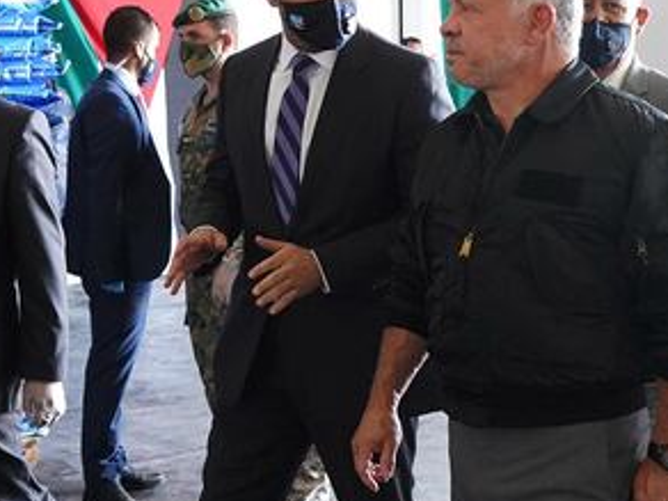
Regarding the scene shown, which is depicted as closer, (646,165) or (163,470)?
(646,165)

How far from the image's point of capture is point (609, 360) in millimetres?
2523

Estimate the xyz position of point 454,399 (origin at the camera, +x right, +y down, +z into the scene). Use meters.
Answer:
(0.20, 0.25, 2.65)

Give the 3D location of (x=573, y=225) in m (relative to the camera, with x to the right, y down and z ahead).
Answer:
(0.37, -0.04, 2.51)

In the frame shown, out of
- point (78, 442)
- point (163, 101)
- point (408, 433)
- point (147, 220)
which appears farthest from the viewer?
point (163, 101)

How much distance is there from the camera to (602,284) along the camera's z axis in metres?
2.53

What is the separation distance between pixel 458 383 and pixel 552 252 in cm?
28

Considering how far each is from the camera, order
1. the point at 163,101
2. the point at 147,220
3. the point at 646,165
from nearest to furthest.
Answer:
the point at 646,165 → the point at 147,220 → the point at 163,101

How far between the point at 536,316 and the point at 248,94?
3.59 feet

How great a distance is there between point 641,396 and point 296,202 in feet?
3.05

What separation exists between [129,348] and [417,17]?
809 cm

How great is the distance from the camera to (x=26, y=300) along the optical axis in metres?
3.93

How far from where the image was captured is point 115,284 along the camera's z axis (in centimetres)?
569

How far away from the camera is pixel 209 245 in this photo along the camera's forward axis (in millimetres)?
3412

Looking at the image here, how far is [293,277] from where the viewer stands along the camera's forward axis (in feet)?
10.0

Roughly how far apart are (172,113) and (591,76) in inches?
360

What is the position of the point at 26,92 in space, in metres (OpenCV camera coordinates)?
(-1.14, -0.58, 5.93)

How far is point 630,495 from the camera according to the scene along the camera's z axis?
2.59 metres

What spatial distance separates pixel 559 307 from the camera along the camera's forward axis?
252 centimetres

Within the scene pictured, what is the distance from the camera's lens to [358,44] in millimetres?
3298

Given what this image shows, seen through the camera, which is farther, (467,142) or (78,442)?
(78,442)

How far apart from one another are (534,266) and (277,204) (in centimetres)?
93

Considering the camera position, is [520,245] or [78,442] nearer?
[520,245]
